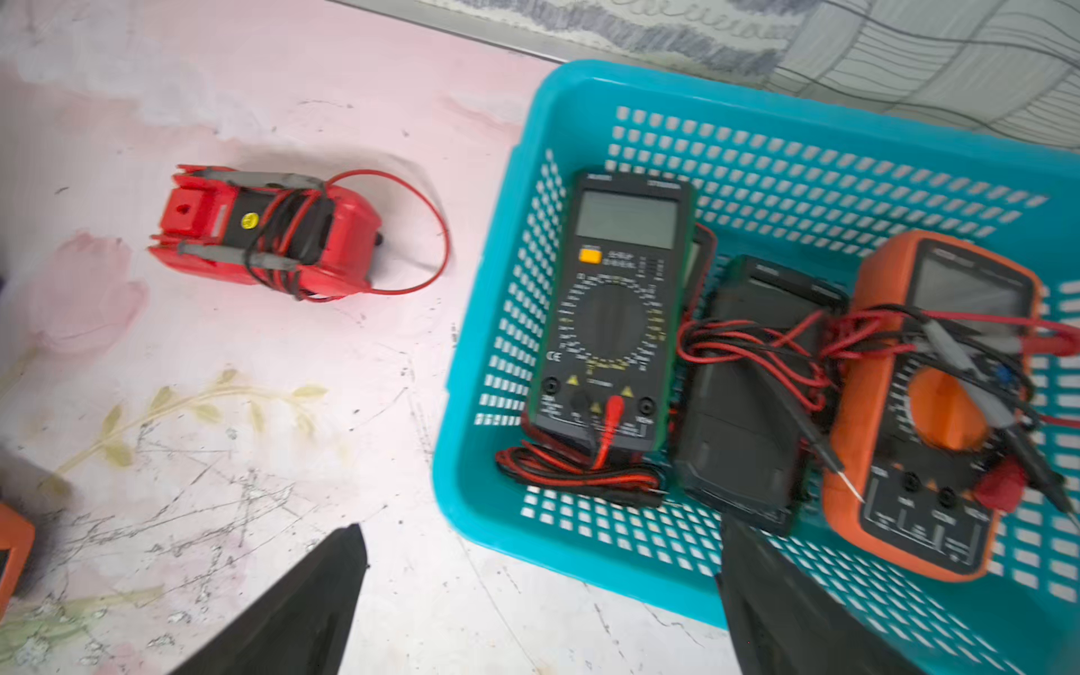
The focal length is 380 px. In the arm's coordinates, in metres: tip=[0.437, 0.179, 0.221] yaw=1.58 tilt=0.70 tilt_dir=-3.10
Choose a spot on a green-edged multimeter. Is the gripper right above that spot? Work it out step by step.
Green-edged multimeter: at (613, 315)
Spot straight below the gripper: (540, 481)
Gap right in the image ~ 0.044 m
Gap up in the image ~ 0.091 m
Image right, in the arm's axes = (cos(yaw), sin(yaw)) = (cos(1.58), sin(1.58)) = (-0.009, 1.000)
Image up, in the arm's axes = (-sin(yaw), cos(yaw)) = (-1.000, -0.009)
Move = gap right * image right + gap up * image up = 0.044 * (-0.009, 1.000) + 0.091 * (-1.000, -0.009) = (-0.091, 0.043) m
Goal = tip + move = (0.437, 0.179) + (-0.091, 0.043) = (0.346, 0.222) m
Length of the move = sqrt((-0.091)**2 + 0.043**2) = 0.101 m
Lined up (within 0.02 m)? 0.101 >= 0.02, so no
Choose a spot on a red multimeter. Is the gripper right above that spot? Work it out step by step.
Red multimeter: at (263, 234)
Spot straight below the gripper: (540, 481)
Gap right in the image ~ -0.197 m
Gap up in the image ~ 0.150 m
Image right, in the arm's axes = (cos(yaw), sin(yaw)) = (cos(1.58), sin(1.58)) = (-0.009, 1.000)
Image up, in the arm's axes = (-sin(yaw), cos(yaw)) = (-1.000, -0.009)
Move = gap right * image right + gap up * image up = -0.197 * (-0.009, 1.000) + 0.150 * (-1.000, -0.009) = (-0.148, -0.198) m
Goal = tip + move = (0.437, 0.179) + (-0.148, -0.198) = (0.289, -0.019) m
Length of the move = sqrt((-0.148)**2 + (-0.198)**2) = 0.247 m
Lined up (within 0.02 m)? 0.247 >= 0.02, so no
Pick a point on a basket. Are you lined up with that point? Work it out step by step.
Basket: at (462, 496)
Spot straight below the gripper: (540, 481)
Gap right in the image ~ -0.039 m
Gap up in the image ~ -0.004 m
Image right, in the arm's axes = (cos(yaw), sin(yaw)) = (cos(1.58), sin(1.58)) = (-0.009, 1.000)
Image up, in the arm's axes = (-sin(yaw), cos(yaw)) = (-1.000, -0.009)
Move = gap right * image right + gap up * image up = -0.039 * (-0.009, 1.000) + (-0.004) * (-1.000, -0.009) = (0.004, -0.039) m
Goal = tip + move = (0.437, 0.179) + (0.004, -0.039) = (0.441, 0.140) m
Length of the move = sqrt(0.004**2 + (-0.039)**2) = 0.039 m
Lined up (within 0.02 m)? 0.039 >= 0.02, so no
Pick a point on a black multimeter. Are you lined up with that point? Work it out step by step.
Black multimeter: at (748, 409)
Spot straight below the gripper: (540, 481)
Gap right in the image ~ 0.122 m
Gap up in the image ~ 0.040 m
Image right, in the arm's axes = (cos(yaw), sin(yaw)) = (cos(1.58), sin(1.58)) = (-0.009, 1.000)
Image up, in the arm's axes = (-sin(yaw), cos(yaw)) = (-1.000, -0.009)
Move = gap right * image right + gap up * image up = 0.122 * (-0.009, 1.000) + 0.040 * (-1.000, -0.009) = (-0.041, 0.122) m
Goal = tip + move = (0.437, 0.179) + (-0.041, 0.122) = (0.396, 0.301) m
Length of the move = sqrt((-0.041)**2 + 0.122**2) = 0.129 m
Lined up (within 0.02 m)? 0.129 >= 0.02, so no
